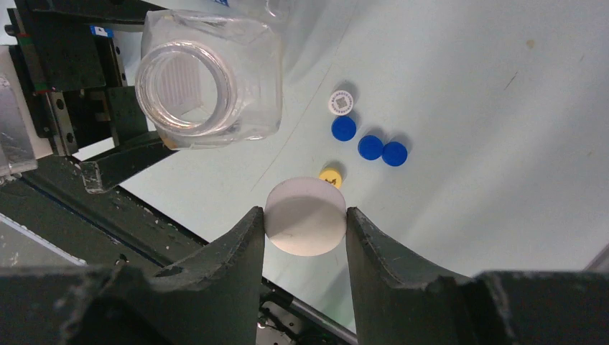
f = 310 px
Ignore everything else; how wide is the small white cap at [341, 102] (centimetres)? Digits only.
2.9
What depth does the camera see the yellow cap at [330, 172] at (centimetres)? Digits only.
38.4
